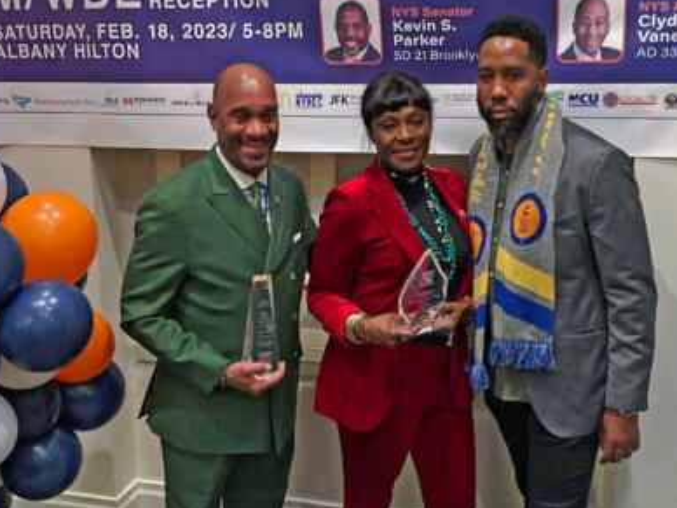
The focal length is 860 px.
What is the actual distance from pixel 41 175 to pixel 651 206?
1758 millimetres

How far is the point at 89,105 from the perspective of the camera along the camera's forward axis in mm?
2532

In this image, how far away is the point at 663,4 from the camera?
2.02m

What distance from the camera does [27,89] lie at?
2577 mm

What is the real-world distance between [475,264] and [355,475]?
0.64m

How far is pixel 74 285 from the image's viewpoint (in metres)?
1.94

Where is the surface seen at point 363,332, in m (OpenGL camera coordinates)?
(0.06, -0.18, -1.98)

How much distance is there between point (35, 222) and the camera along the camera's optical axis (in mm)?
1876

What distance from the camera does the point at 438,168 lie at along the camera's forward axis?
2.33 m

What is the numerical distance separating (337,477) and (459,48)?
1.37 metres

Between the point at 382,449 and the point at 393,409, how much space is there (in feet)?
0.38

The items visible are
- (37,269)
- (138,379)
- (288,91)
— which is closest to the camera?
(37,269)

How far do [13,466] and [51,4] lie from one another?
4.26 ft

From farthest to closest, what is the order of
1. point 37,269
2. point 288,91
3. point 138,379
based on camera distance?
1. point 138,379
2. point 288,91
3. point 37,269

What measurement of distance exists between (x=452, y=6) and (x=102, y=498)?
1868 mm

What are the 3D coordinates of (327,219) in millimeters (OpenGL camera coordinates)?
(-25, 83, -2046)

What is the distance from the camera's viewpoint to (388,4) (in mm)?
2244

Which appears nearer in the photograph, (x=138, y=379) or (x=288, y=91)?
(x=288, y=91)

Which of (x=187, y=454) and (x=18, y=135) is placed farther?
(x=18, y=135)

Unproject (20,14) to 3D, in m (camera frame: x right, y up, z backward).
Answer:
(-0.91, 0.68, -2.52)

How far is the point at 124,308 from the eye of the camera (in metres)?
2.03

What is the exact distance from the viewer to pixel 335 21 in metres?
2.29

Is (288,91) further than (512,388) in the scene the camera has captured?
Yes
